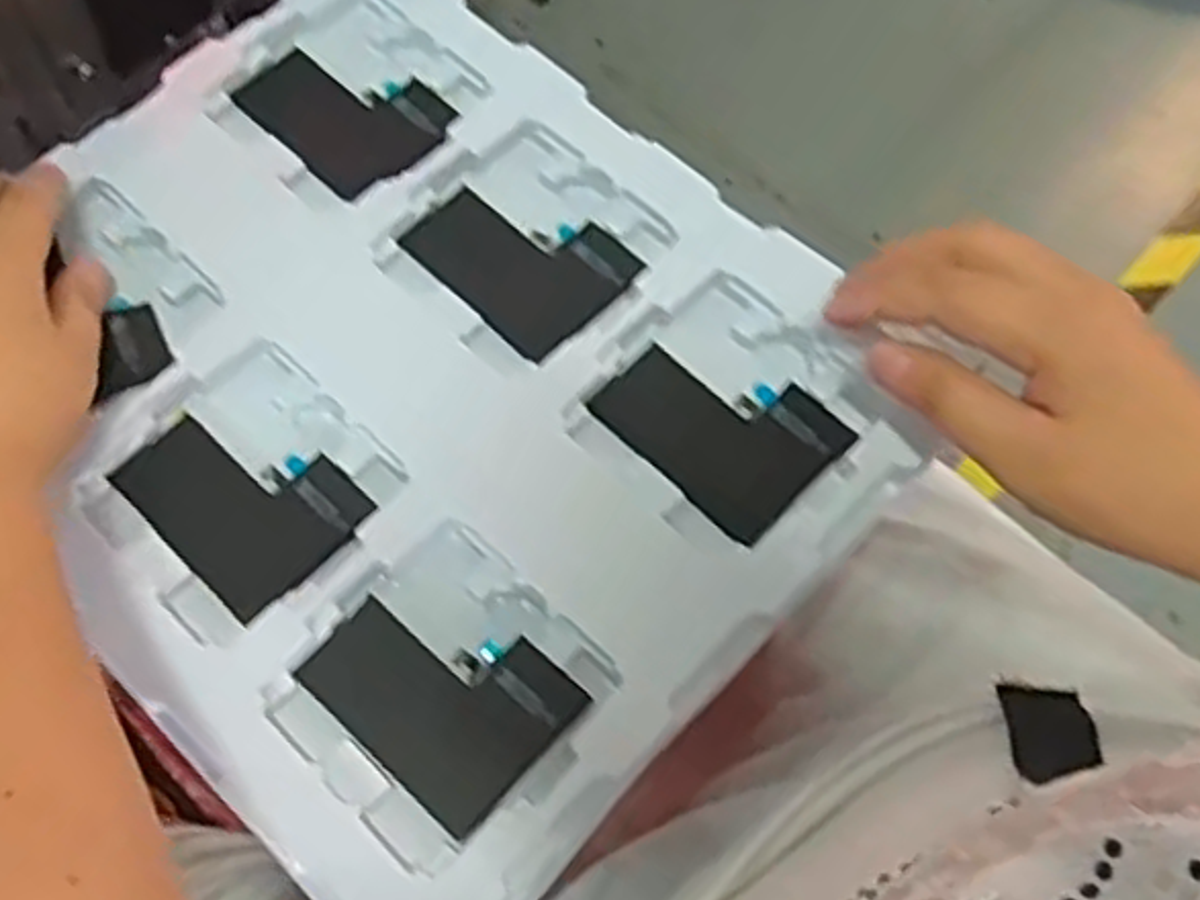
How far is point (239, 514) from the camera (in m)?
0.409
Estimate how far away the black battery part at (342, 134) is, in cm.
48.0
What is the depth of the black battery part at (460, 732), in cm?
38.1
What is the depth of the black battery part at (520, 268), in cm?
45.1
